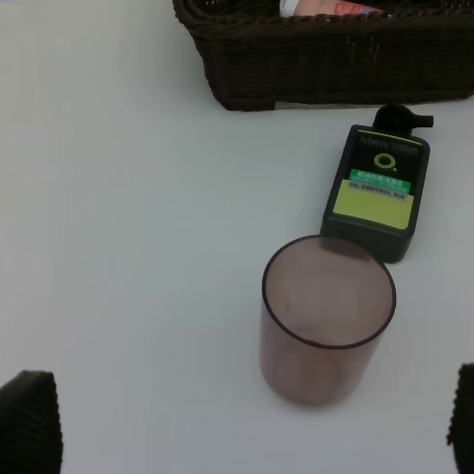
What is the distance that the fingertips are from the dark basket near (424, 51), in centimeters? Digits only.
43.2
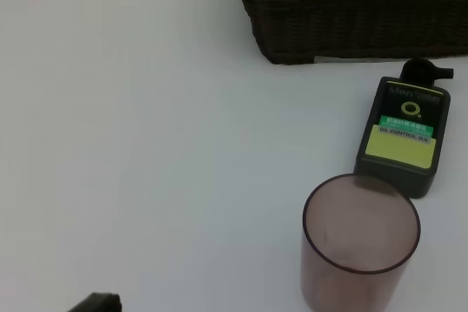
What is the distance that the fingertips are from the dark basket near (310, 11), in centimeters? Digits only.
39.5
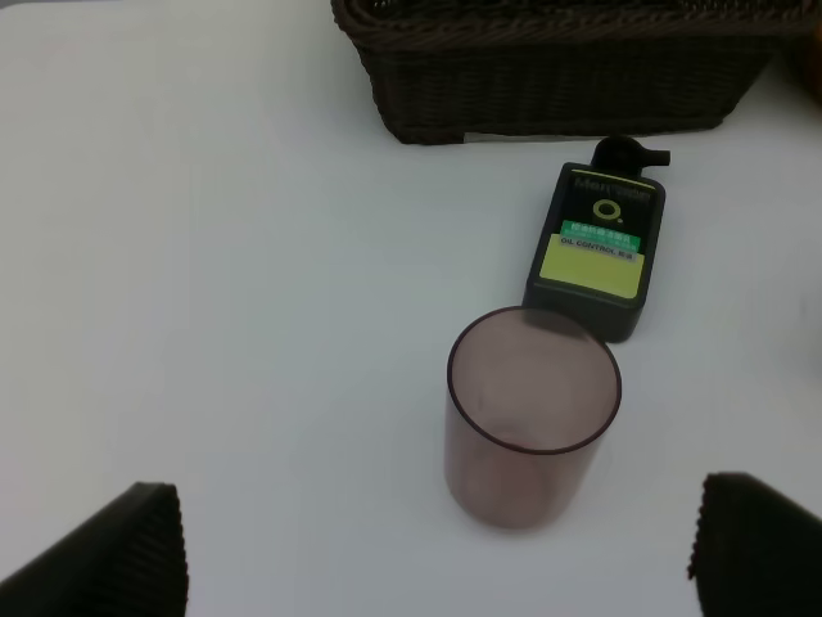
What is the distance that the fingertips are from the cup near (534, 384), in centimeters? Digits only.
24.3
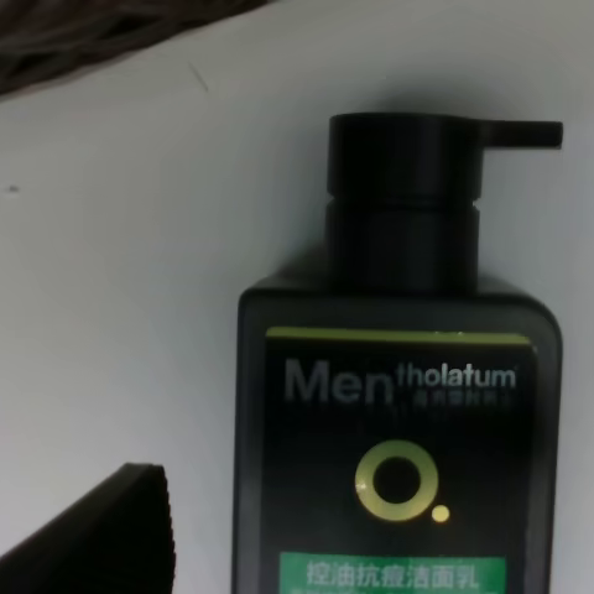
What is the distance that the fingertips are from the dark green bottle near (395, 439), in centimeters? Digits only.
1.8
